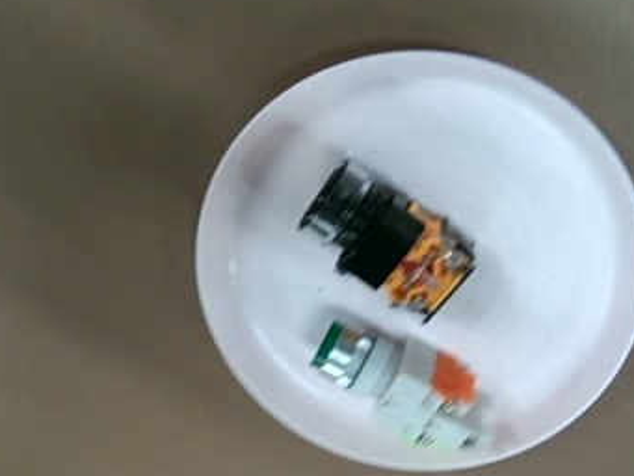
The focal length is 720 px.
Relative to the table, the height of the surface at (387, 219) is 1.0 inches.
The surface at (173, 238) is 0.0 inches above the table.
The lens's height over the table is 11.8 inches.
